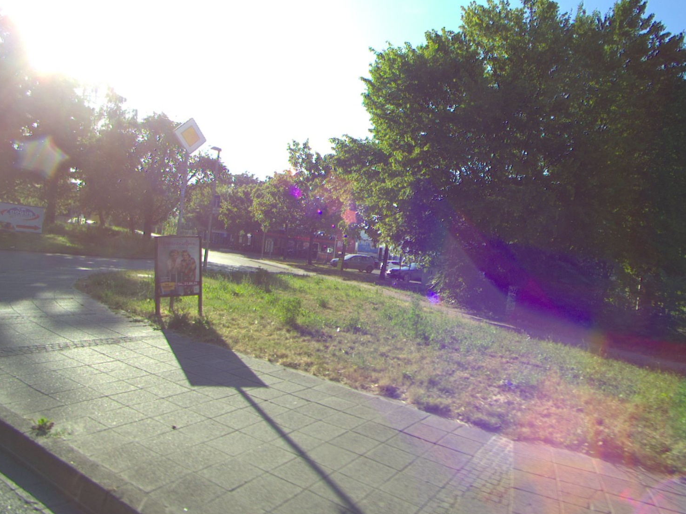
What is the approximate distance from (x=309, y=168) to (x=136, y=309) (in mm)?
30461

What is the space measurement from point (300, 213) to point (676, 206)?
26.2 metres

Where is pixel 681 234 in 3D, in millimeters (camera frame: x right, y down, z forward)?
(12928, -821, 16785)

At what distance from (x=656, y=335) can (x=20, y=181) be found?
112ft

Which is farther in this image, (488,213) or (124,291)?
(488,213)

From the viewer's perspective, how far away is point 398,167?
561 inches

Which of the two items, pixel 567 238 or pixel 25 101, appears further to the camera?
pixel 25 101

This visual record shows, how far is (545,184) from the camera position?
13.6 metres

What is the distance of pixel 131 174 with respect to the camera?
108 feet

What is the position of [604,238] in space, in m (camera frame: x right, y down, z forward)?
(9.19, -0.64, 15.57)

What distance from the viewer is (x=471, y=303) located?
16797 mm

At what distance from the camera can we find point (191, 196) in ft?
112

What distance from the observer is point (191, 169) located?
35.0m

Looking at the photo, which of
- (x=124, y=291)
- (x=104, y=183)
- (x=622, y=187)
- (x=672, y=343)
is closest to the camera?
(x=124, y=291)

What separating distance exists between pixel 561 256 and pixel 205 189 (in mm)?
27515

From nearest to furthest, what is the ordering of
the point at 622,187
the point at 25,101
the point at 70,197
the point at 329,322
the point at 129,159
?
the point at 329,322, the point at 622,187, the point at 25,101, the point at 129,159, the point at 70,197

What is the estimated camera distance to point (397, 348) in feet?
22.4

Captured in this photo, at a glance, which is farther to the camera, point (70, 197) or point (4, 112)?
point (70, 197)

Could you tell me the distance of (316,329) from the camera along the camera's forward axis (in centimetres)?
762

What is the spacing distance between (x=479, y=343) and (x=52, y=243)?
79.9 feet

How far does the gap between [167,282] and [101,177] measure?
82.2ft

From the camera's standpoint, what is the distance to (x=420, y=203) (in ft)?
44.1

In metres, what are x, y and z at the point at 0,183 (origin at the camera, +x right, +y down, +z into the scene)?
(-17.71, -3.69, 25.01)
